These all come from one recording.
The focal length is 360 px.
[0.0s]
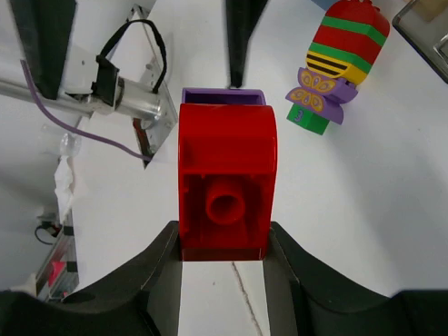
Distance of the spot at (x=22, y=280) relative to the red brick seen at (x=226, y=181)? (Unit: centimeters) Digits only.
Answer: 193.2
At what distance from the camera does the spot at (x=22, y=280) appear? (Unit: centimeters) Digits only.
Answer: 170.4
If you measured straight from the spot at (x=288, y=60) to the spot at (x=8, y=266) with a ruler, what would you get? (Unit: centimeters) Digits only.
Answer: 165.0
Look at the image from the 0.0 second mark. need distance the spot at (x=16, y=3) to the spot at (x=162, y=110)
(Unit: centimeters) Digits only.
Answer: 54.6
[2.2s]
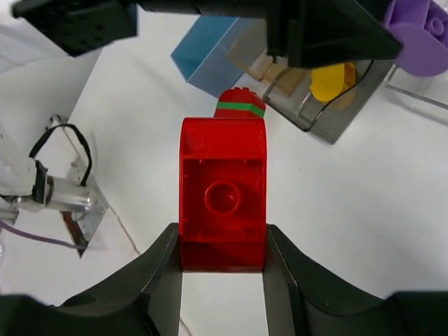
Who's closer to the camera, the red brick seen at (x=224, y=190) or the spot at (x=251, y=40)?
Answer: red brick seen at (x=224, y=190)
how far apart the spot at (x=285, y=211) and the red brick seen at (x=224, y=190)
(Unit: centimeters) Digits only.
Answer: 31.1
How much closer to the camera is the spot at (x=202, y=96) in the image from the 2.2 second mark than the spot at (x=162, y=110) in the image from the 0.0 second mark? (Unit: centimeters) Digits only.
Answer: 8.9
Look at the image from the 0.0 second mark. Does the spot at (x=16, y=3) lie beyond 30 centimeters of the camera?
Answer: No.
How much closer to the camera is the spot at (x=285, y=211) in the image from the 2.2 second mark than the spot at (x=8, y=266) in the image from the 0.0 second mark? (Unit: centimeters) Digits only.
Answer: 115.9
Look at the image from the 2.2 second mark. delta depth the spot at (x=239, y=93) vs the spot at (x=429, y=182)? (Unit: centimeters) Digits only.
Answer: 15.0
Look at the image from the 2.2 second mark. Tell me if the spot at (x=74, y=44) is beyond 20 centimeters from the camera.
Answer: Yes.
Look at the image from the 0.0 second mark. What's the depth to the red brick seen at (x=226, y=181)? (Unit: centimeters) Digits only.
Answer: 11.9
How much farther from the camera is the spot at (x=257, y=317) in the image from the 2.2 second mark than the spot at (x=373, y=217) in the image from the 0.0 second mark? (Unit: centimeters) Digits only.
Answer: 9.3
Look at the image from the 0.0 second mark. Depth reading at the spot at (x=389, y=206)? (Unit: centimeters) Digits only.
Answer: 32.3
